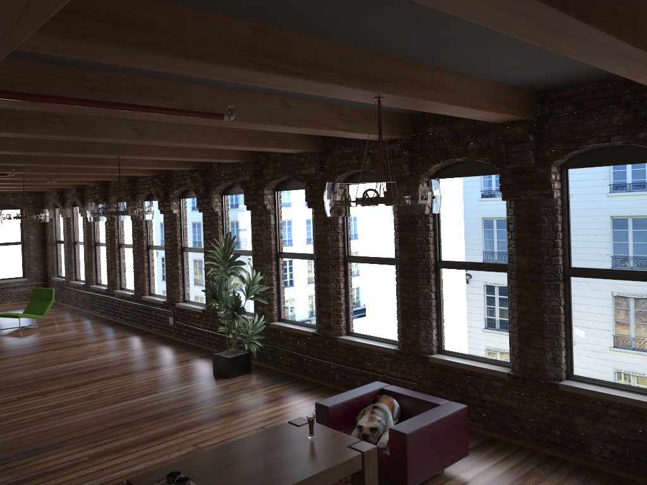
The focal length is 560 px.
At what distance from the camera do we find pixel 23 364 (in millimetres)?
9144

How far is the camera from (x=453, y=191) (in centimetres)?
618

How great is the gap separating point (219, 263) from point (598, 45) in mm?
5995

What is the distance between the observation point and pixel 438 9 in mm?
2168

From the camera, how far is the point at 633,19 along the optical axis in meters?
2.81

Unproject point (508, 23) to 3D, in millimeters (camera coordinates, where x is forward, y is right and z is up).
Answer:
(2364, 781, 818)

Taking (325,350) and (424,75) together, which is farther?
(325,350)

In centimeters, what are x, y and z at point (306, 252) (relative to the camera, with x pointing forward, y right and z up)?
(805, -25, -51)

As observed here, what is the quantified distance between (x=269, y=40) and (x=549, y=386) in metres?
4.12

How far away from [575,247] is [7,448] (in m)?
6.03

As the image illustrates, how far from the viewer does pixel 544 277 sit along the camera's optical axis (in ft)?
17.2

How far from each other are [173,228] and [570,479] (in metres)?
7.94

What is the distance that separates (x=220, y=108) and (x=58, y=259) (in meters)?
13.5

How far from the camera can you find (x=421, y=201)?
3.55 meters

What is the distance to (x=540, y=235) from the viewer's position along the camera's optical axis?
525 cm

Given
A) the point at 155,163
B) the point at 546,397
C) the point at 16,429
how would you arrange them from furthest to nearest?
the point at 155,163, the point at 16,429, the point at 546,397

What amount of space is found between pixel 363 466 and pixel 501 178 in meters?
2.97

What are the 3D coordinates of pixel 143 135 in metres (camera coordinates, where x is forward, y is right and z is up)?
(5.68, -1.82, 0.82)

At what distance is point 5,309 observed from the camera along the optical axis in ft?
49.1

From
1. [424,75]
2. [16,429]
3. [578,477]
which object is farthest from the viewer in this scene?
[16,429]

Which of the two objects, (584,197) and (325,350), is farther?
(325,350)

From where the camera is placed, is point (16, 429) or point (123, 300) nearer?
point (16, 429)

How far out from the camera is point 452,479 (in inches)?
190
